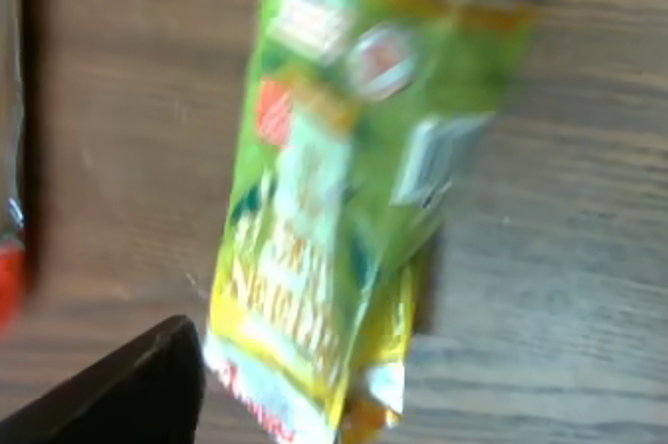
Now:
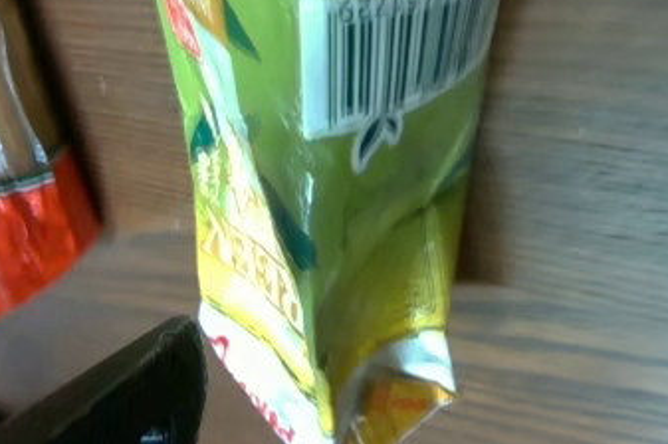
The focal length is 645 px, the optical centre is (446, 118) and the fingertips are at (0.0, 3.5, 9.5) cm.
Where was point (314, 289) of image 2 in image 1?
[361, 311]
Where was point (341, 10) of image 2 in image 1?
[435, 130]
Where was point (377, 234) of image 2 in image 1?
[386, 280]
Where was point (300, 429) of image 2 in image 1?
[301, 428]
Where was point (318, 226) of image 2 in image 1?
[383, 263]
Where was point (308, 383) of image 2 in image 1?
[314, 392]
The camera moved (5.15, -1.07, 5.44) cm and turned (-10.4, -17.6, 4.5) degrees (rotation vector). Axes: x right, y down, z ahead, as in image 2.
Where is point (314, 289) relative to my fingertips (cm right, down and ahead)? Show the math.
Same point in image 1: (361, 311)
Lens distortion: small
With the camera's turn undone = (361, 311) rotated by (10.4, 17.6, -4.5) degrees = (571, 187)
Parallax in x = 571 - 314 = 257 px
Pixels from centre = 571 - 446 = 125 px
Depth = (focal length · move right - pixels from centre · move ahead) / parallax = (645 · 5.15 - 125 · 5.44) / 257 = (3321.75 - 680) / 257 = 2641.75 / 257 = 10.3 cm
Right of the camera = (x - centre x) · depth / focal length = (314 - 446) · 10.3 / 645 = -2.1 cm
Down from the camera = (y - centre y) · depth / focal length = (289 - 118) · 10.3 / 645 = 2.7 cm
Offset = (right, down, depth) - fingertips = (-2.1, 2.7, 10.3) - (0.0, 3.5, 9.5) = (-2.1, -0.8, 0.8) cm
Between the fingers? maybe
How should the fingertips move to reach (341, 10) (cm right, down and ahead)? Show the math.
Same point in image 1: (435, 130)
Lens distortion: small
With the camera's turn undone = (435, 130) rotated by (10.4, 17.6, -4.5) degrees = (636, 2)
Parallax in x = 636 - 341 = 295 px
Pixels from centre = 636 - 446 = 190 px
Depth = (focal length · move right - pixels from centre · move ahead) / parallax = (645 · 5.15 - 190 · 5.44) / 295 = (3321.75 - 1033.6) / 295 = 2288.15 / 295 = 7.8 cm
Right of the camera = (x - centre x) · depth / focal length = (341 - 446) · 7.8 / 645 = -1.3 cm
Down from the camera = (y - centre y) · depth / focal length = (10 - 118) · 7.8 / 645 = -1.3 cm
Offset = (right, down, depth) - fingertips = (-1.3, -1.3, 7.8) - (0.0, 3.5, 9.5) = (-1.3, -4.8, -1.7) cm
Between the fingers? no
